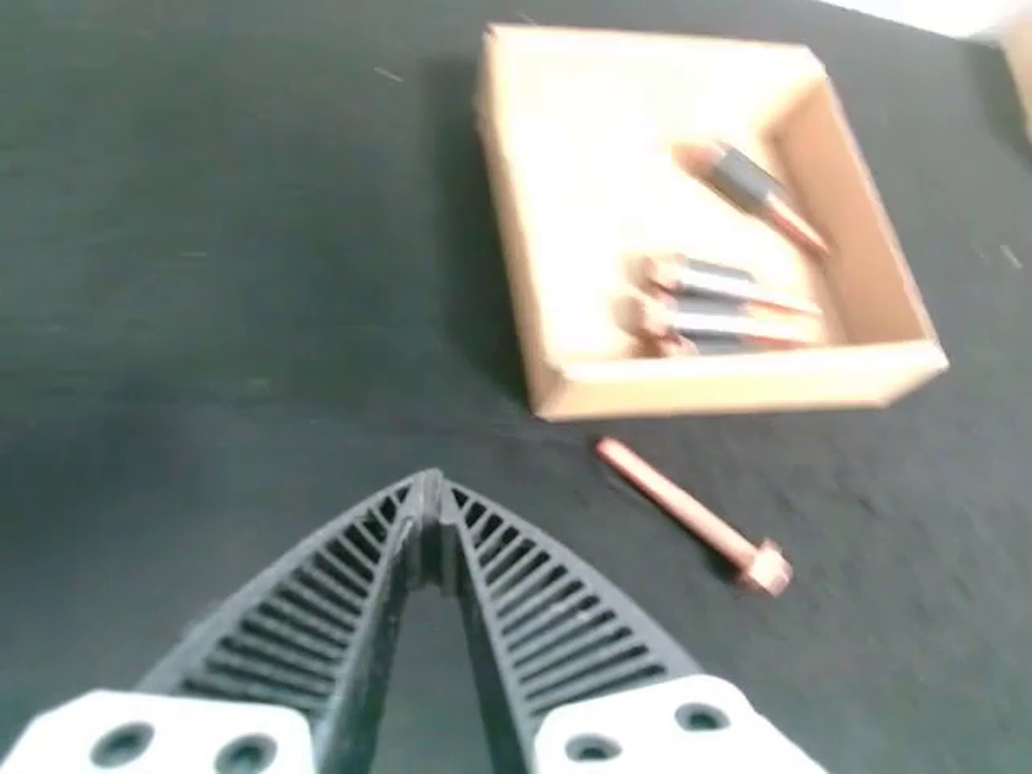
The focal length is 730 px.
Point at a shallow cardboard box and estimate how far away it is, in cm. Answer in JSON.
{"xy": [726, 386], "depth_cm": 25.9}
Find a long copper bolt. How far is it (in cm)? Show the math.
Pixel: (686, 513)
Edge pixels: (622, 442), (786, 587)
Apparent size = √((786 − 622)² + (587 − 442)²) = 219 px
Real size ≈ 7.3 cm
Distance from the camera = focal length × real size ÷ apparent size = 730 × 7.3 ÷ 219 = 24.3 cm
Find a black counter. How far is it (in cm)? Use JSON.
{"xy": [212, 242], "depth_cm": 26.9}
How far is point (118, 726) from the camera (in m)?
0.07
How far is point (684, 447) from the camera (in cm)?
27.1
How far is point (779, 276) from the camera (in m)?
0.32
